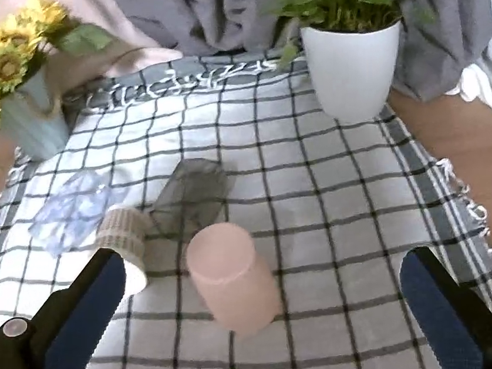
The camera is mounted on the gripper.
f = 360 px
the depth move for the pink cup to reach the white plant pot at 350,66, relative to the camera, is farther
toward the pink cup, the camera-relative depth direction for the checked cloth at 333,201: closer
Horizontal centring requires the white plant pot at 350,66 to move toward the left.
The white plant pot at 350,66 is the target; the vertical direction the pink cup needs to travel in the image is up.
